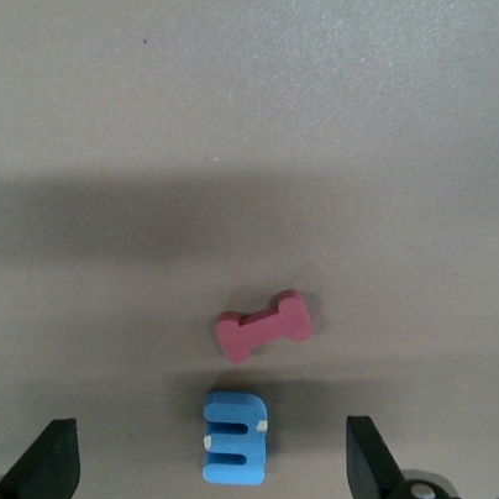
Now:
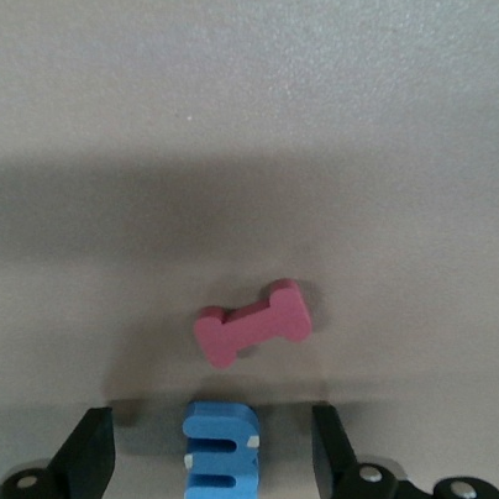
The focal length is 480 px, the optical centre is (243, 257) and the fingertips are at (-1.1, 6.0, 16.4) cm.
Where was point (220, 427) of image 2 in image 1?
[235, 413]
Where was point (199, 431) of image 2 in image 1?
[217, 416]
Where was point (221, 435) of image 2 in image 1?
[235, 419]
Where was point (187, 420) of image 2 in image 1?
[207, 407]
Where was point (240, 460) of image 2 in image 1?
[251, 440]
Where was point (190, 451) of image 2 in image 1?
[209, 433]
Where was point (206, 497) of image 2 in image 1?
[222, 473]
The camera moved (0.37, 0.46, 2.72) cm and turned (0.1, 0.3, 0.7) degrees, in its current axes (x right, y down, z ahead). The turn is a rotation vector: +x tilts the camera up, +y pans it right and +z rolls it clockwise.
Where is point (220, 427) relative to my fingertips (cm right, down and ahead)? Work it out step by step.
In image 1: (235, 413)
Lens distortion: small
Corrected for the turn = (235, 413) rotated by (-0.1, -0.3, -0.7) degrees = (234, 414)
Disparity in x = 234 − 220 = 14 px
Pixels from centre = 234 − 243 = -9 px
Depth = (focal length × move right − pixels from centre × move ahead) / disparity = (480 × 0.37 − (-9) × 2.72) / 14 = (177.6 − (-24.48)) / 14 = 202.08 / 14 = 14.4 cm
Right of the camera = (x − centre x) × depth / focal length = (220 − 243) × 14.4 / 480 = -0.7 cm
Down from the camera = (y − centre y) × depth / focal length = (427 − 257) × 14.4 / 480 = 5.1 cm
From the fingertips = (right, down, depth) − fingertips = (-0.7, 5.1, 14.4) − (-1.1, 6.0, 16.4) = (0.4, -0.9, -2.0) cm
Between the fingers? maybe
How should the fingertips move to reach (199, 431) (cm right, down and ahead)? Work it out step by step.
In image 1: (217, 416)
Lens distortion: small
Corrected for the turn = (217, 416) rotated by (-0.1, -0.3, -0.7) degrees = (216, 417)
Disparity in x = 216 − 199 = 17 px
Pixels from centre = 216 − 243 = -27 px
Depth = (focal length × move right − pixels from centre × move ahead) / disparity = (480 × 0.37 − (-27) × 2.72) / 17 = (177.6 − (-73.44)) / 17 = 251.04 / 17 = 14.8 cm
Right of the camera = (x − centre x) × depth / focal length = (199 − 243) × 14.8 / 480 = -1.4 cm
Down from the camera = (y − centre y) × depth / focal length = (431 − 257) × 14.8 / 480 = 5.4 cm
From the fingertips = (right, down, depth) − fingertips = (-1.4, 5.4, 14.8) − (-1.1, 6.0, 16.4) = (-0.3, -0.6, -1.6) cm
Between the fingers? yes
